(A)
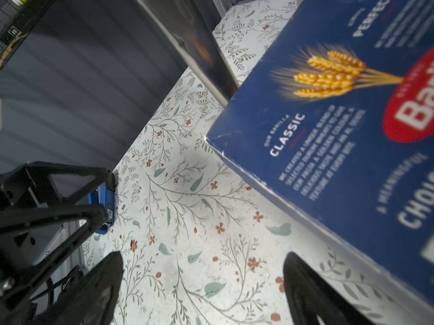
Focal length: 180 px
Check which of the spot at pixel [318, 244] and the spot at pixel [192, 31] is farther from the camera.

the spot at pixel [318, 244]

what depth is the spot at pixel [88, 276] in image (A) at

0.072 m

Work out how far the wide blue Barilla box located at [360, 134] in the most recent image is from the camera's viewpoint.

0.086 m

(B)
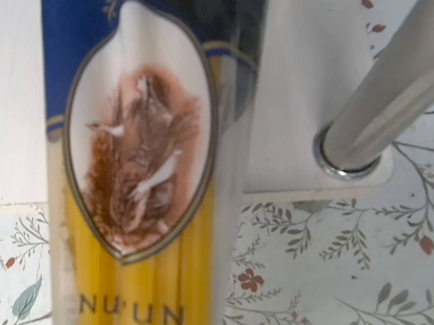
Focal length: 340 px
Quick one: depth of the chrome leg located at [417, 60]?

0.129 m

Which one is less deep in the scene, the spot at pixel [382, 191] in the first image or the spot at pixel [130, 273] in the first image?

the spot at pixel [382, 191] in the first image

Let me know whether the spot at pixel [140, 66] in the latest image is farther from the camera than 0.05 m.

yep

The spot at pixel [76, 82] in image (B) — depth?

0.072 m

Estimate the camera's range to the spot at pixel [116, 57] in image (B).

0.075 m

